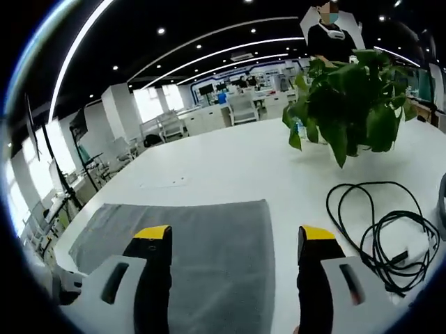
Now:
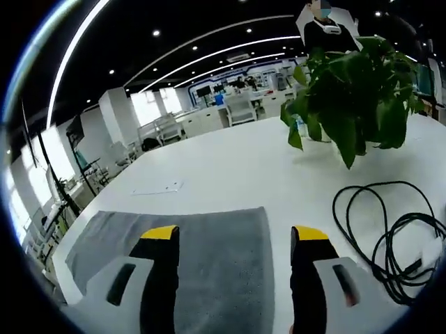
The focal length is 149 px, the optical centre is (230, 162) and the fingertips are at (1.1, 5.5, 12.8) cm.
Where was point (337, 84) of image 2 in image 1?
[334, 94]
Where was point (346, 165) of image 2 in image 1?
[339, 165]
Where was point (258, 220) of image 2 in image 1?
[261, 211]
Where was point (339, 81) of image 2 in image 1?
[335, 91]
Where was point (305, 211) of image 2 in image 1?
[302, 205]
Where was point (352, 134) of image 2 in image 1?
[344, 139]
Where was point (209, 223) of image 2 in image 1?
[216, 213]
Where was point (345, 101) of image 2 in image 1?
[341, 109]
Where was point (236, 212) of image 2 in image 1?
[241, 204]
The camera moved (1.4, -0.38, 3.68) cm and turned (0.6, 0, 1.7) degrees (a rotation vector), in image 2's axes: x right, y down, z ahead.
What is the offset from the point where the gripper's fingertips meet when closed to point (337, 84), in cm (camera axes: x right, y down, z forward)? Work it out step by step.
Match in image 1: (334, 94)
Lens distortion: too large to triangulate
Estimated depth ≈ 17.7 cm
Right of the camera ≈ 18.3 cm
Down from the camera ≈ -13.4 cm
Offset = (right, down, depth) - fingertips = (18.3, -13.4, 17.7) - (1.1, 5.5, 12.8) = (17.2, -18.9, 4.9) cm
Is that point where the fingertips would close? no
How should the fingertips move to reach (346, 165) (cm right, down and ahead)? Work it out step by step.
Match in image 1: (339, 165)
Lens distortion: too large to triangulate
Estimated depth ≈ 19.5 cm
Right of the camera ≈ 19.6 cm
Down from the camera ≈ 0.4 cm
Offset = (right, down, depth) - fingertips = (19.6, 0.4, 19.5) - (1.1, 5.5, 12.8) = (18.5, -5.1, 6.7) cm
Is that point where the fingertips would close? no
